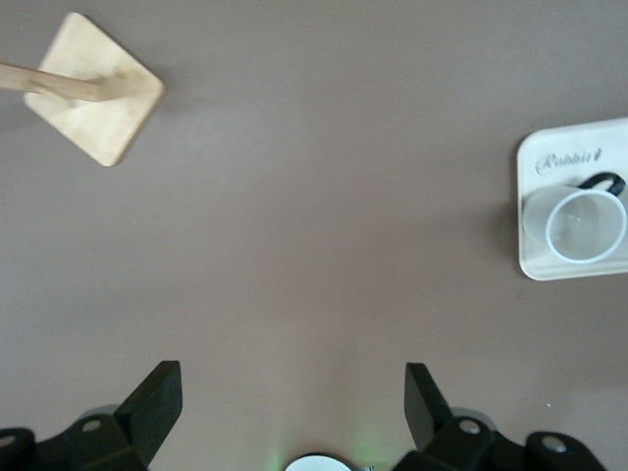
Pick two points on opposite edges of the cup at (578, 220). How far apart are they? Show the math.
Actual size ≈ 10.2 cm
Edge pixels: (569, 186), (589, 262)
Size in pixels = √((589 − 569)² + (262 − 186)²) = 79 px
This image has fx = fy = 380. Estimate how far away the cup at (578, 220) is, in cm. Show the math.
Depth = focal length × actual size ÷ size in pixels = 380 × 10.2 ÷ 79 = 49.1 cm
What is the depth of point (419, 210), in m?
0.575
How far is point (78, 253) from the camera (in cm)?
64.1
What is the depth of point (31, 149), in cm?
60.2
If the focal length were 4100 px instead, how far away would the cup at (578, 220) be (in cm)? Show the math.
Depth = focal length × actual size ÷ size in pixels = 4100 × 10.2 ÷ 79 = 529.4 cm
